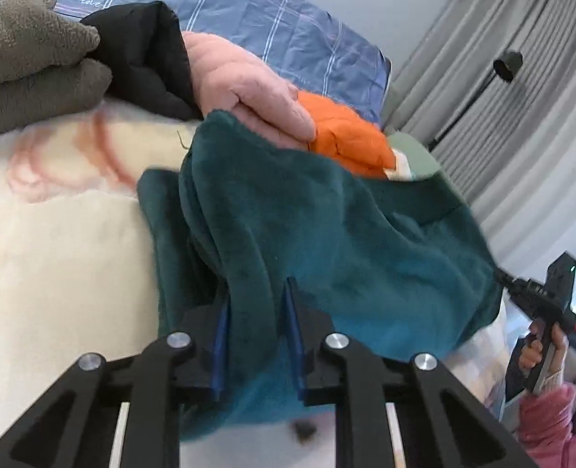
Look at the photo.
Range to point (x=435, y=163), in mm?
I'd estimate 1269 mm.
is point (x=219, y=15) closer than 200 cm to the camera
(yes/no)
Yes
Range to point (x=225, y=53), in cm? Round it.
The depth is 39 cm.
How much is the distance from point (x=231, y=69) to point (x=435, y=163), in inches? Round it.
Around 48 in, point to point.
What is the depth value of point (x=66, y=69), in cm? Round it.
The depth is 22 cm.
